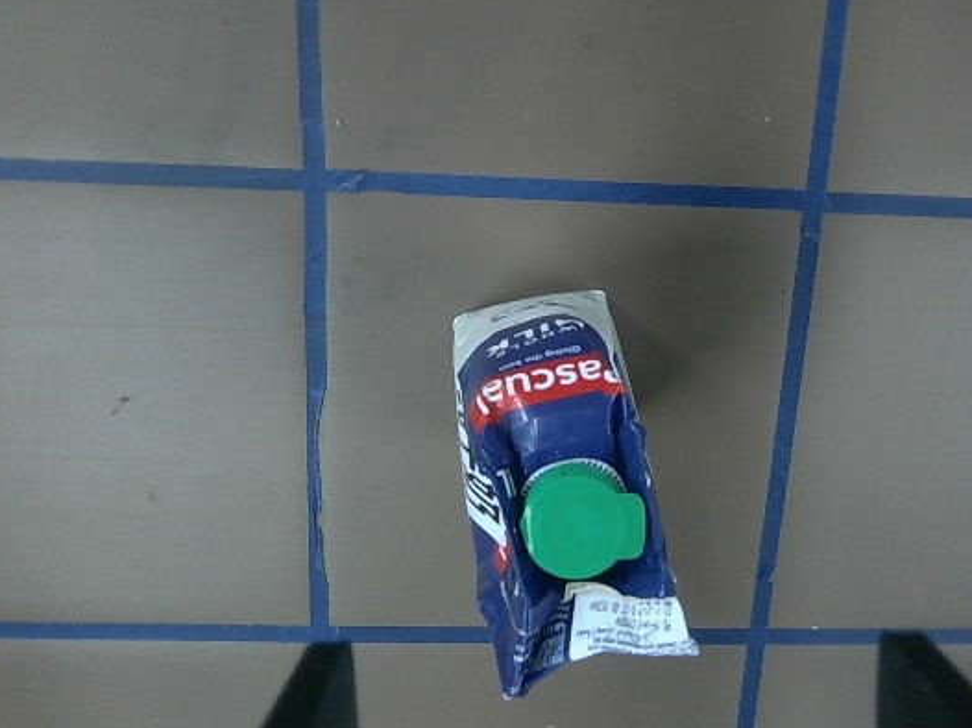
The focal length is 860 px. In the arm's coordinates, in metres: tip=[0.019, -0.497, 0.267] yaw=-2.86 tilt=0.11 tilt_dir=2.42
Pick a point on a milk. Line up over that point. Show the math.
Milk: at (553, 496)
Spot straight below the gripper: (573, 495)
Error right in the picture ≈ -0.005 m
Error up in the picture ≈ -0.001 m
Picture right, in the arm's axes = (cos(yaw), sin(yaw)) = (cos(-2.86), sin(-2.86)) = (-0.961, -0.278)
Picture up, in the arm's axes = (-sin(yaw), cos(yaw)) = (0.278, -0.961)
Move = error right · picture right + error up · picture up = -0.005 · (-0.961, -0.278) + (-0.001) · (0.278, -0.961) = (0.005, 0.002) m
Target = tip + move = (0.019, -0.497) + (0.005, 0.002) = (0.024, -0.495) m
Length of the move = √(0.005² + 0.002²) = 0.005 m
Lined up before moving (within 0.02 m)? 0.005 < 0.02, so yes
